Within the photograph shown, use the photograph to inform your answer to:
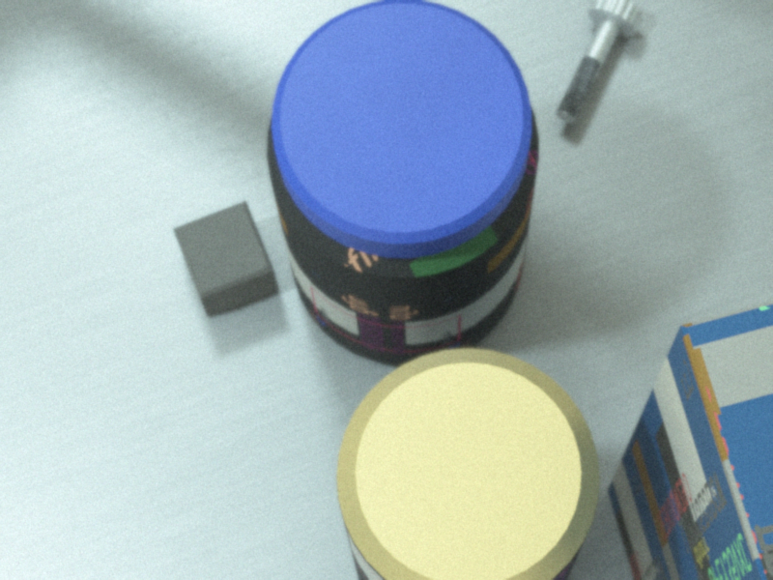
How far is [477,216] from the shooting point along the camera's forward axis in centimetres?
46.3

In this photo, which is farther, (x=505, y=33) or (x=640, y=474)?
(x=505, y=33)

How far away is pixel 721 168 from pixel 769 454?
0.685ft

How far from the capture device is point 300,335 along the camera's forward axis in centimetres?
57.1

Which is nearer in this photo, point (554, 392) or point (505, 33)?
point (554, 392)

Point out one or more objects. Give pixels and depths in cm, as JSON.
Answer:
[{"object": "bolt", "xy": [598, 49], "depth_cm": 58.0}, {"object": "block", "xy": [226, 258], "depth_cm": 55.5}]

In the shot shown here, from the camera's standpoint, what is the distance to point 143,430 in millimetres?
565

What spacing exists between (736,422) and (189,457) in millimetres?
213

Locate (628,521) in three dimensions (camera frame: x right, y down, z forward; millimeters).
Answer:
(61, 58, 531)

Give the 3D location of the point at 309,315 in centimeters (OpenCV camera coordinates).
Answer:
(-2.0, 0.7, 56.5)

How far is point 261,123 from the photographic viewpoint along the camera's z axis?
1.926ft

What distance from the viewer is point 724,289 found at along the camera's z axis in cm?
57.1

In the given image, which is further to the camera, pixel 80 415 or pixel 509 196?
pixel 80 415

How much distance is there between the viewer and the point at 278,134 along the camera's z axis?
0.468 m

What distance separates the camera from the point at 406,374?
431 mm

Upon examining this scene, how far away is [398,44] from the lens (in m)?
0.472

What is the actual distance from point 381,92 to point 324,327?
0.104 meters

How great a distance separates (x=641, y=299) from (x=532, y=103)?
0.206ft
